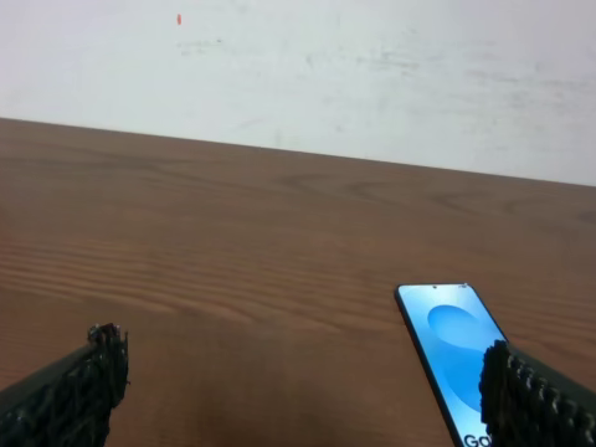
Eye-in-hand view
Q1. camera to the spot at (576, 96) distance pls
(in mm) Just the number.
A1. 551

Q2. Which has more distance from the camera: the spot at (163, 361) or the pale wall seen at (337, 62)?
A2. pale wall seen at (337, 62)

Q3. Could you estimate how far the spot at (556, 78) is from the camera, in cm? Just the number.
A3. 54.0

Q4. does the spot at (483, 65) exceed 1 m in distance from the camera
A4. no

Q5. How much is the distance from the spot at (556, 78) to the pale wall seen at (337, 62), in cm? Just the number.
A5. 30.1

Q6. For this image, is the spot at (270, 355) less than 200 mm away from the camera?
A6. no

